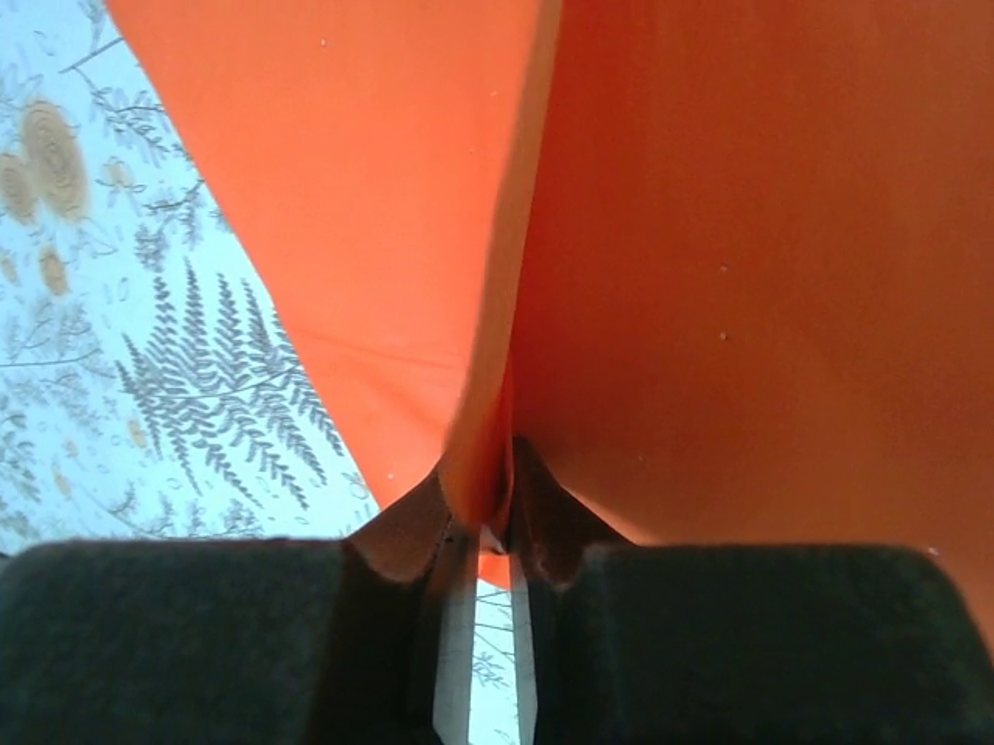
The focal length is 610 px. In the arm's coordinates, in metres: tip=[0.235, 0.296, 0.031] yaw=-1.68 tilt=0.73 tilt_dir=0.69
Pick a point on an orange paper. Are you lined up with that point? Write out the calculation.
Orange paper: at (744, 233)
Spot straight below the gripper: (520, 427)
Gap right in the picture ≈ 0.047 m
Gap up in the picture ≈ 0.054 m
Picture right, in the arm's axes = (cos(yaw), sin(yaw)) = (cos(-1.68), sin(-1.68)) = (-0.109, -0.994)
Picture up, in the arm's axes = (-sin(yaw), cos(yaw)) = (0.994, -0.109)
Move = gap right × picture right + gap up × picture up = 0.047 × (-0.109, -0.994) + 0.054 × (0.994, -0.109) = (0.049, -0.053) m
Goal = tip + move = (0.235, 0.296) + (0.049, -0.053) = (0.284, 0.243) m
Length of the move = √(0.049² + (-0.053)²) = 0.072 m
Lined up (within 0.02 m)? 0.072 ≥ 0.02, so no
